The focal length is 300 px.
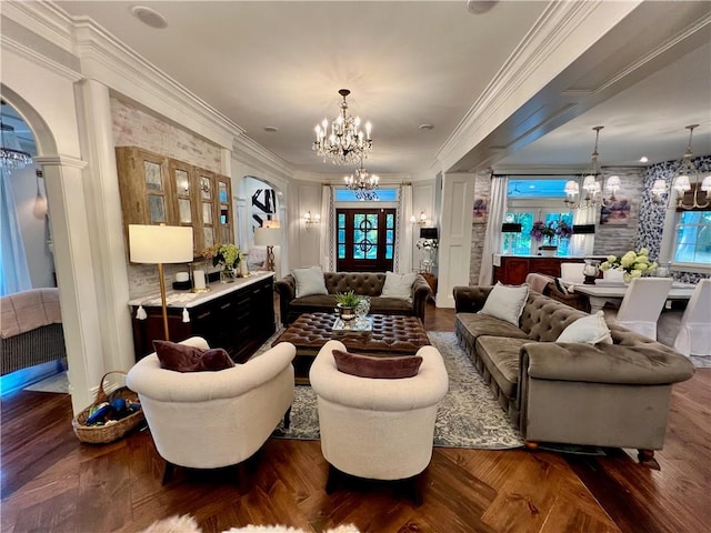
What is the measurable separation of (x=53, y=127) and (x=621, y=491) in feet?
14.8

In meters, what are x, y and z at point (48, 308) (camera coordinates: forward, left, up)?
(3.08, 3.19, -0.43)

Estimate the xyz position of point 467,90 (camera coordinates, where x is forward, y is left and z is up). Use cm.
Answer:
(312, -117, 185)

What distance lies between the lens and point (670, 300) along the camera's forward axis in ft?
12.6

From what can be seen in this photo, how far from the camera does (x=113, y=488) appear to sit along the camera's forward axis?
70.8 inches

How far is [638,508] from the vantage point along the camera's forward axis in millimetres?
1694

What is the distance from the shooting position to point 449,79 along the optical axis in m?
2.88

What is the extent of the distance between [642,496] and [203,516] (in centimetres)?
254

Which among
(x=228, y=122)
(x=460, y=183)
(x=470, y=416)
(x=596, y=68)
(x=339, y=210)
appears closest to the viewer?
(x=596, y=68)

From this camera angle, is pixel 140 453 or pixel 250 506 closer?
pixel 250 506

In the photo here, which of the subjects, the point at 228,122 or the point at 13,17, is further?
the point at 228,122

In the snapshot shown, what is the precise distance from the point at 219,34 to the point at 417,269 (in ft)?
21.0

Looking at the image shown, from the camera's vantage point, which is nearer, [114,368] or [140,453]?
[140,453]

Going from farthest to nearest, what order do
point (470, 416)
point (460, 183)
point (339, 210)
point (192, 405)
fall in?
point (339, 210)
point (460, 183)
point (470, 416)
point (192, 405)

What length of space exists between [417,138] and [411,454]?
14.8 feet

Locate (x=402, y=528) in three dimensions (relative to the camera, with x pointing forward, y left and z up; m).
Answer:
(1.56, -0.25, -1.38)

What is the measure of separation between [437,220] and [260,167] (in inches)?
149

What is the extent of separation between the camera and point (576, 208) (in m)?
6.36

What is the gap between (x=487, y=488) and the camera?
5.97ft

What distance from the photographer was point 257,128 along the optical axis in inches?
172

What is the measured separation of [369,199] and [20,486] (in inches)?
271

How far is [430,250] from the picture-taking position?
22.8 feet

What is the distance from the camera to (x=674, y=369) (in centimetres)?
184
